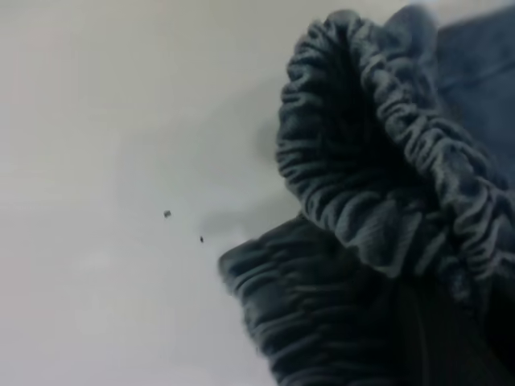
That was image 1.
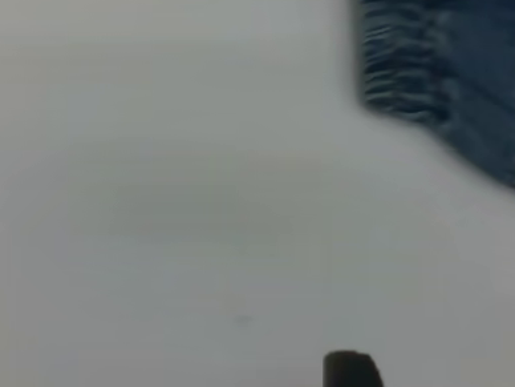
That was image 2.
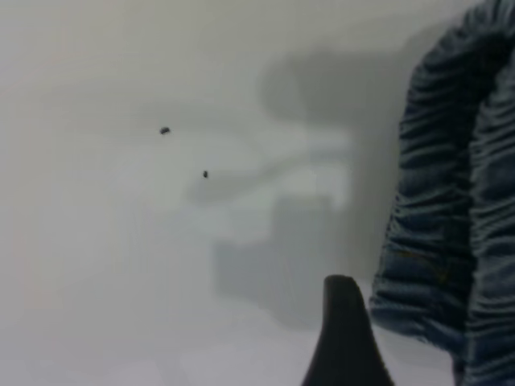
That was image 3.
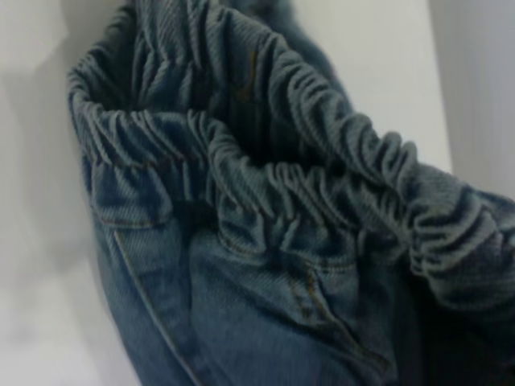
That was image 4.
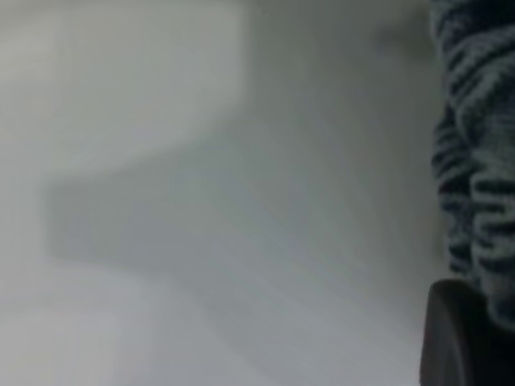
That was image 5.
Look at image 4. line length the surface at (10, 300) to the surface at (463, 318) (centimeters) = 14.0
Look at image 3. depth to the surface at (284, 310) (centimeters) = 19.3
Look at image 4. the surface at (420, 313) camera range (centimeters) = 10.7
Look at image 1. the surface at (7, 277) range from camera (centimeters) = 29.0
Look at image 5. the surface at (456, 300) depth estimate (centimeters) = 12.1
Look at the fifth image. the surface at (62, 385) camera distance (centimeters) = 17.5
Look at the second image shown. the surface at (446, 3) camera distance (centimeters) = 46.3
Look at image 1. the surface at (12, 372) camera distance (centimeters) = 28.0
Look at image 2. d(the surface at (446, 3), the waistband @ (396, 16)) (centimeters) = 2.9
